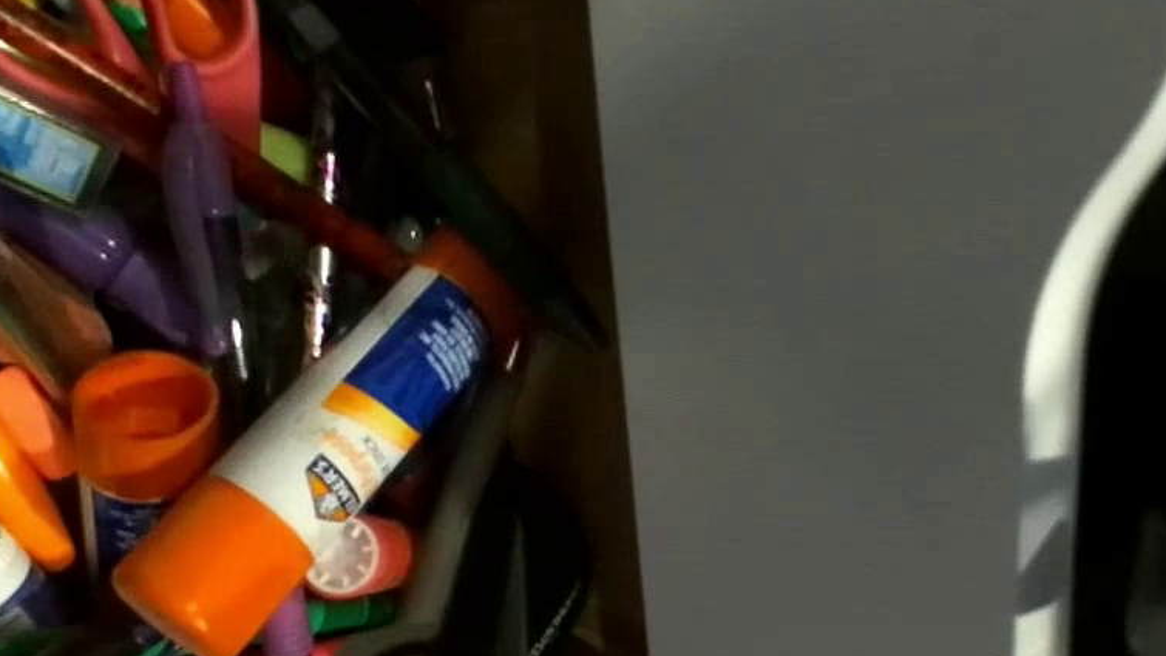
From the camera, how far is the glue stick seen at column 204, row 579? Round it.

That's 0.21 m.

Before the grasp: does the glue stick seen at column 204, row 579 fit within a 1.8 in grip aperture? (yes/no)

yes

